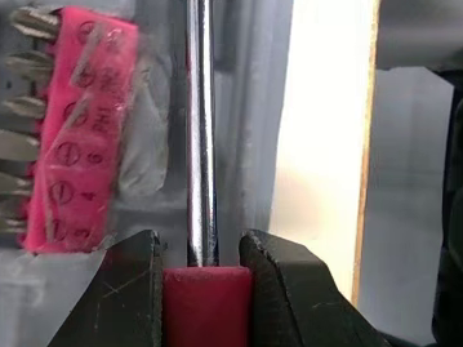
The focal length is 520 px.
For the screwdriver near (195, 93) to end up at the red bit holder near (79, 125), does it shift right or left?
left
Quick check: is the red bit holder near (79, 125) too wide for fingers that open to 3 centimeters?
no
